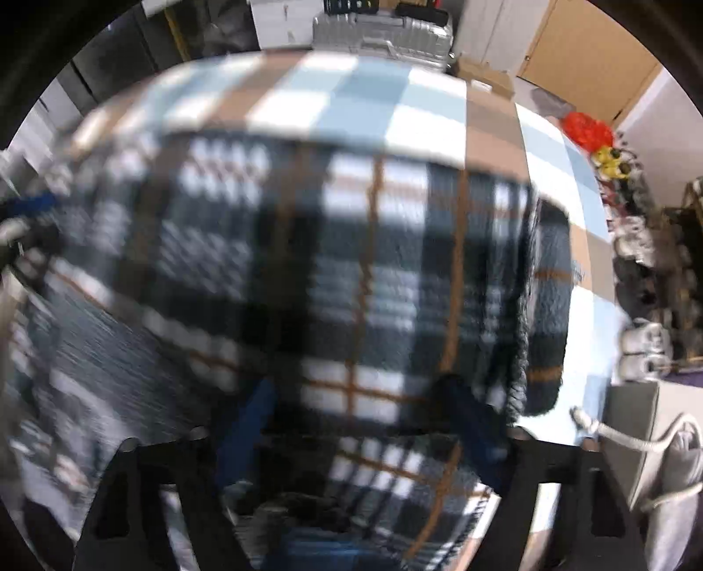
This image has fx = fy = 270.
Prompt: how about pixel (320,300), is it farther than 50 millimetres from the camera
Response: yes

Prompt: what depth is the garment at pixel (343,272) at
A rough figure will do.
Response: about 111 millimetres

Prompt: Report the depth value at pixel (390,141). A rough figure will do.
Response: about 173 millimetres

Prompt: How far is pixel (390,141) to the garment at pixel (343,272)? A rough figure will do.
Response: about 126 millimetres

Prompt: So how far away from us is pixel (510,234) in this picture? A rough figure will do.
Response: about 99 millimetres

Prompt: What's the spatial distance between pixel (245,294) and pixel (524,142)? A rough figure will do.
Response: about 263 millimetres

Prompt: What depth would a depth sensor at the camera report for pixel (558,144)? A rough figure will do.
Response: about 193 millimetres

